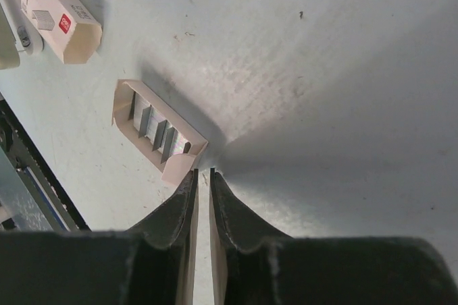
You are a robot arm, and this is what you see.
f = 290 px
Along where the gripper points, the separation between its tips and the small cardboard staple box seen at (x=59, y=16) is 76 millimetres.
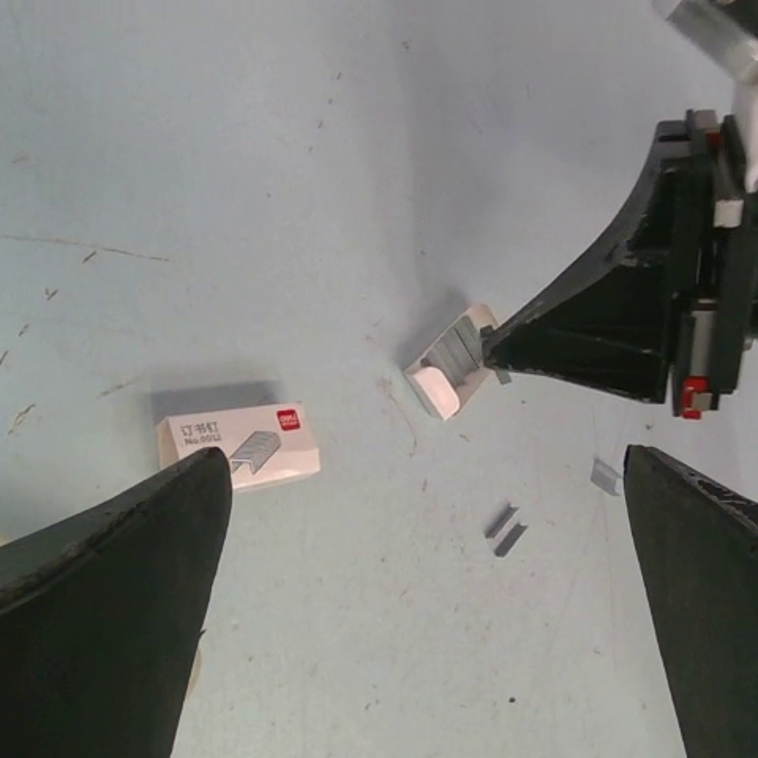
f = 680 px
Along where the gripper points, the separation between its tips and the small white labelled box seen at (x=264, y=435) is 65 millimetres.
